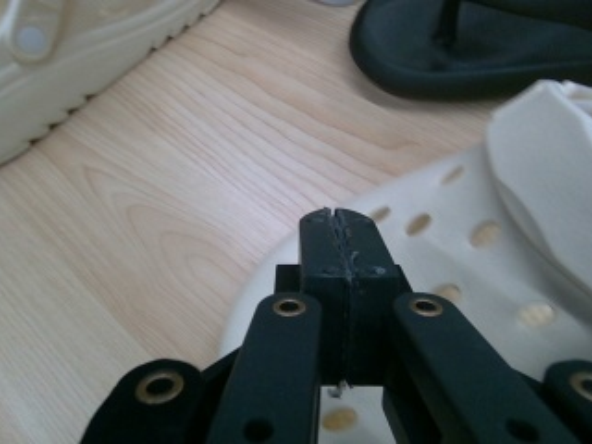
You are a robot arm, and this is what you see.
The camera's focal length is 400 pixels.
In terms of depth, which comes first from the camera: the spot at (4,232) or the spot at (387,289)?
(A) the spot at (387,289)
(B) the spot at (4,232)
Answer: A
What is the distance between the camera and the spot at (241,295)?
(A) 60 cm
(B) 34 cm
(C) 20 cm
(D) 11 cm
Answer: C
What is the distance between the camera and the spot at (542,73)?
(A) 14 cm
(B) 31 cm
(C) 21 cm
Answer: C
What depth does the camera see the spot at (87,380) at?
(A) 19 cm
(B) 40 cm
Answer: A
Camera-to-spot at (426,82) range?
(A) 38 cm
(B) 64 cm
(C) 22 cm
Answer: C
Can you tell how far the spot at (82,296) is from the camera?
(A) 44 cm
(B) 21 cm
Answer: B
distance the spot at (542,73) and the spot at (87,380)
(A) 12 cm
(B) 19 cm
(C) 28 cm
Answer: C
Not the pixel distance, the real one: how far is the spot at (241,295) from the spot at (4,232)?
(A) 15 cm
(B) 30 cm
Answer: A
